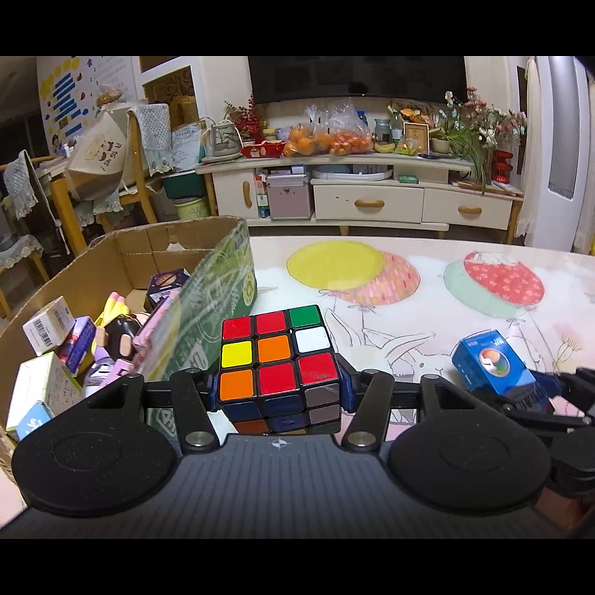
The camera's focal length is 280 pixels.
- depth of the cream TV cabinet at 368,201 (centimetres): 121.5
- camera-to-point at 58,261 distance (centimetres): 109.8
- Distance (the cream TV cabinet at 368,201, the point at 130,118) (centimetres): 118.4
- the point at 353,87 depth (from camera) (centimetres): 111.4
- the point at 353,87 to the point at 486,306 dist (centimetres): 135.5
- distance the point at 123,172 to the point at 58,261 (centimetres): 56.8
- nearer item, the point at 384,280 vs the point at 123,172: point at 384,280
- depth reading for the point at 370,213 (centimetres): 125.2
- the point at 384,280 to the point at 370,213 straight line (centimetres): 100.1
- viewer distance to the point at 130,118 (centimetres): 96.3
